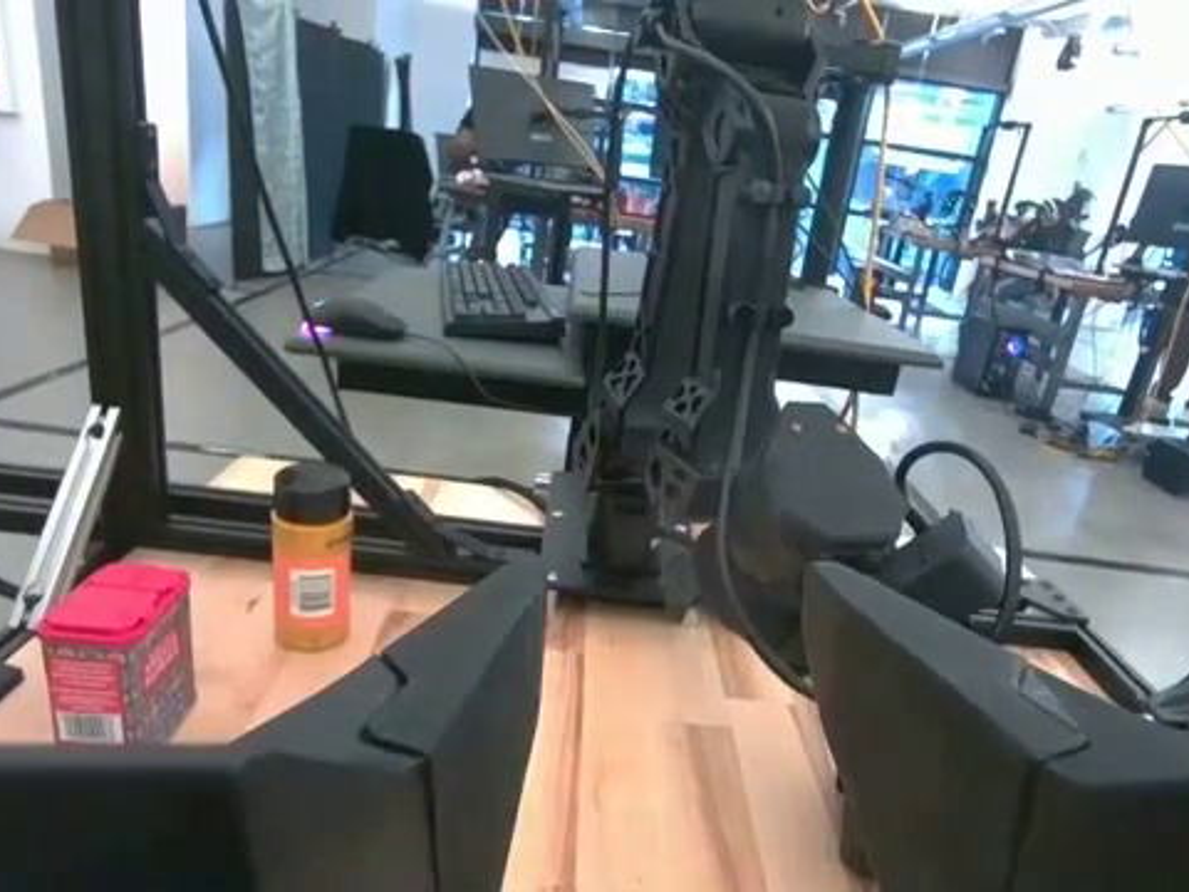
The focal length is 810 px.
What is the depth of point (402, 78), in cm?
466.1
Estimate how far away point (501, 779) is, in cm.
8.2
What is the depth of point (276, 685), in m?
0.471
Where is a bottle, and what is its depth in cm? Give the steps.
Pixel: (310, 524)
Endpoints: (313, 464), (313, 650)
Span in pixels = 650 - 464 = 186 px
Physical span: about 11.7 cm
Depth = focal length * physical span / span in pixels = 810 * 11.7 / 186 = 51.0 cm
